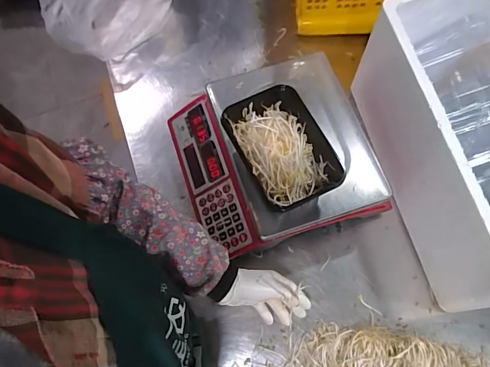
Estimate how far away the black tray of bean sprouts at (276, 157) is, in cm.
54.9
